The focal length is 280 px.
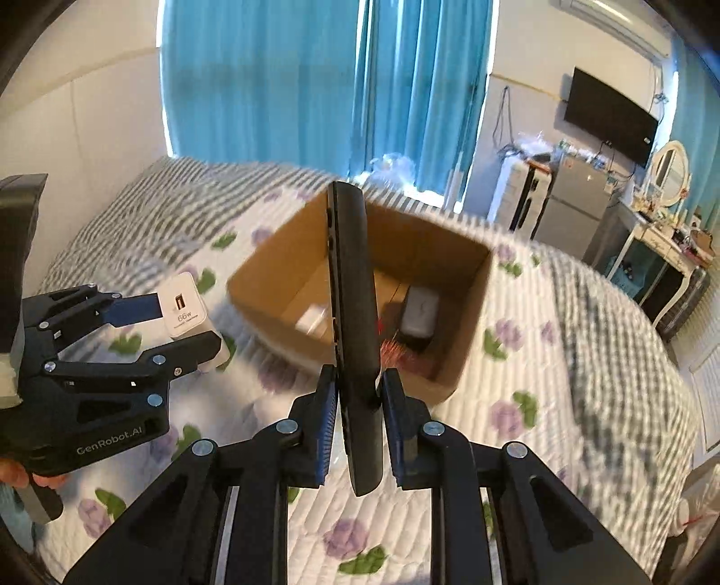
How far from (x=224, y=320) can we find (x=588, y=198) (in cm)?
185.6

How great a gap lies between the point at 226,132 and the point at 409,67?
1451 millimetres

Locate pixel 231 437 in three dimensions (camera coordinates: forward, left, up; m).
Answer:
(0.249, 0.137, -0.144)

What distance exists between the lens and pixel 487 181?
1.768 meters

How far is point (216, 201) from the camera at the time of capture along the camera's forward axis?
0.450 m

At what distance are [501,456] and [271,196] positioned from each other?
1.754ft

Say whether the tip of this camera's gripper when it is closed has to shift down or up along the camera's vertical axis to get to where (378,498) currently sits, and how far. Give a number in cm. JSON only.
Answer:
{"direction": "down", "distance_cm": 15.2}

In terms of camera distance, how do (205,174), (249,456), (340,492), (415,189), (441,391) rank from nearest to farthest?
(249,456) < (441,391) < (340,492) < (205,174) < (415,189)

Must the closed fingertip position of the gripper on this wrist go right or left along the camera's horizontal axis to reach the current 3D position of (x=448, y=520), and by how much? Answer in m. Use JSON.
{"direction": "right", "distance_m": 0.017}

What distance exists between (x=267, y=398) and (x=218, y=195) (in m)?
0.408

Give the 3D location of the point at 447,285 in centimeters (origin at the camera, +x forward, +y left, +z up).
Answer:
(35.9, -11.8, 2.2)

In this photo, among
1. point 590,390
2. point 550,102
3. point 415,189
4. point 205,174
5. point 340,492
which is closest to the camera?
point 340,492

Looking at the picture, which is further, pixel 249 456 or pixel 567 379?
pixel 567 379

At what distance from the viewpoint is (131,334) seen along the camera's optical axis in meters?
0.239

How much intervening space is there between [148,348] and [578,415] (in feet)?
1.671

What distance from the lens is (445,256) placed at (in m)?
0.328

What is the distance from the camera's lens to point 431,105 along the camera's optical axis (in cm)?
160.4

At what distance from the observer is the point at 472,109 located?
1.515 metres

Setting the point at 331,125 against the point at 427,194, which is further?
the point at 427,194

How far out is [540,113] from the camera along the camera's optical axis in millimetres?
1233

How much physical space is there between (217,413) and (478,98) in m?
2.194

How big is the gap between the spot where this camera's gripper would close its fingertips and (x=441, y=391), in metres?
0.091

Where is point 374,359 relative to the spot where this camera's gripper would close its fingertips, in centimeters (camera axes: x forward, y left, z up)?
(-1.8, -0.5, 1.3)

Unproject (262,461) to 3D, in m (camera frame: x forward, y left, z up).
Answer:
(0.061, 0.026, -0.042)

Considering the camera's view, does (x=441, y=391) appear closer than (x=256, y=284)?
Yes

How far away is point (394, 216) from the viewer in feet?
1.050

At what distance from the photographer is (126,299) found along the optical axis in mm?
133
